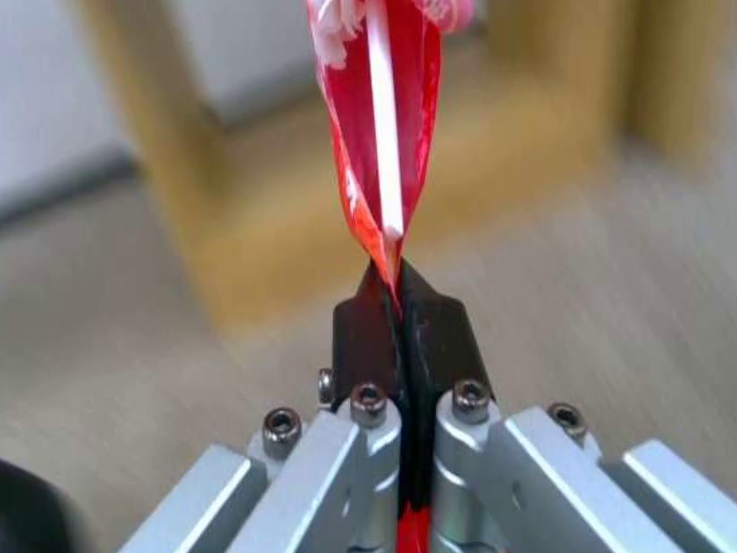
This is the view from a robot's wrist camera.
Seen from the camera, point (117,144) lies at a depth of 1047 millimeters.
The distance of point (518,310) from point (117,144) is about 994 millimeters.
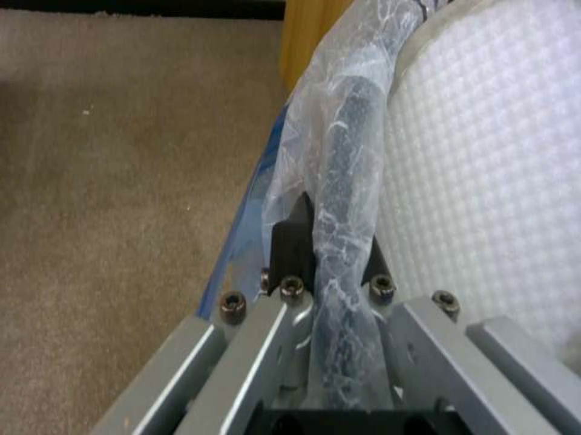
Seen from the camera, the white slipper at (485,150) lies at a depth of 159 millimeters.
The distance of point (177,33) from the white slipper at (485,150) is about 891 millimeters.
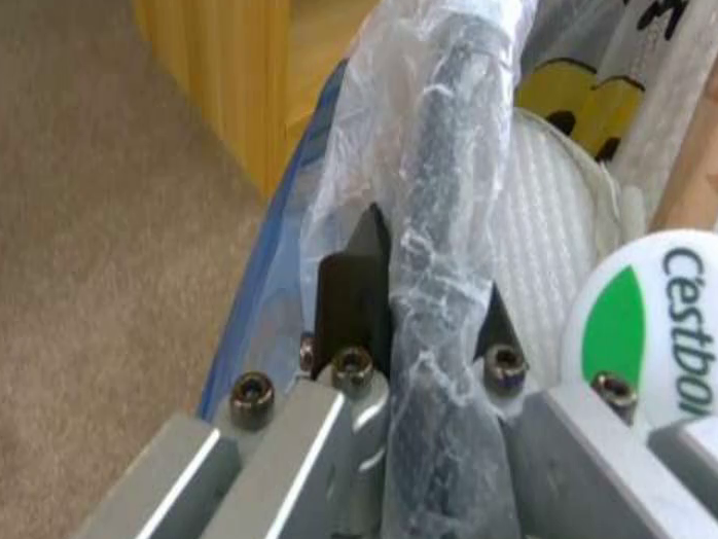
Seen from the camera, point (57,221) lies at a depth of 555 millimeters.
The distance of point (69,401) from point (697,60) is about 491 millimeters.
